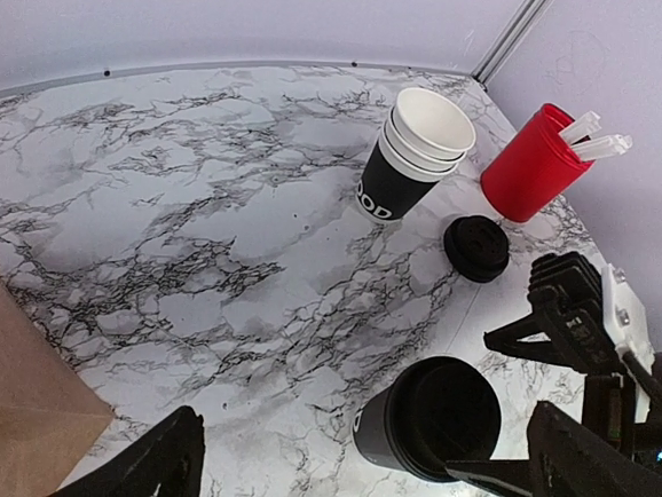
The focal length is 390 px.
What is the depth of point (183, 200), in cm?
36.6
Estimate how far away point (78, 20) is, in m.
0.348
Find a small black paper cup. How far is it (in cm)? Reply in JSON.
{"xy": [393, 184], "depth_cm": 38.6}
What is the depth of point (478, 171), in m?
0.586
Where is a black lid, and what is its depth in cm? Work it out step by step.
Position in the image: (477, 245)
Edges: (452, 223), (500, 271)
Size in the image = √((500 - 452)² + (271 - 223)²) = 68 px
Real size ≈ 8.5 cm
Distance from the camera = focal length · real size / size in the image = 390 · 8.5 / 68 = 48.8 cm
